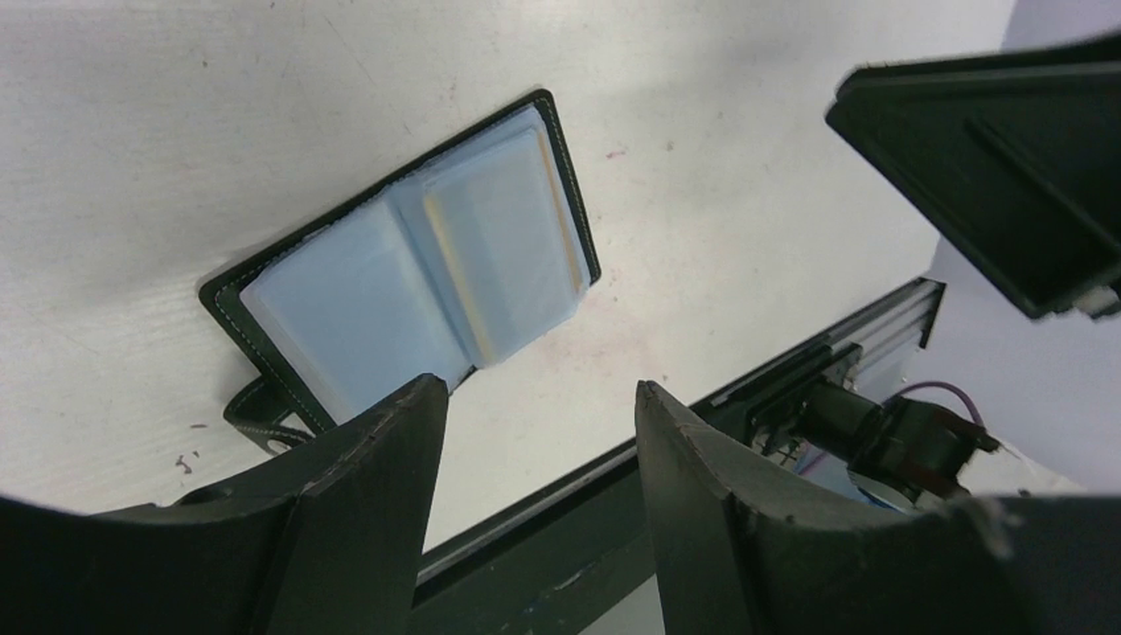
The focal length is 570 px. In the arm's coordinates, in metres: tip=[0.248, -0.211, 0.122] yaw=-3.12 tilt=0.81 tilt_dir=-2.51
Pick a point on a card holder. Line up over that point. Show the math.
Card holder: pixel (422, 281)
Going straight down, the gripper lands at: (370, 275)
Gap right in the picture ≈ 0.022 m
Gap up in the picture ≈ -0.008 m
Picture right, in the arm's axes = (cos(yaw), sin(yaw)) = (cos(-3.12), sin(-3.12)) = (-1.000, -0.022)
Picture up, in the arm's axes = (-sin(yaw), cos(yaw)) = (0.022, -1.000)
Move = gap right * picture right + gap up * picture up = 0.022 * (-1.000, -0.022) + (-0.008) * (0.022, -1.000) = (-0.022, 0.008) m
Target = tip + move = (0.248, -0.211) + (-0.022, 0.008) = (0.226, -0.203) m
Length of the move = sqrt((-0.022)^2 + 0.008^2) = 0.023 m
Already lined up (within 0.02 m)? 0.023 >= 0.02, so no
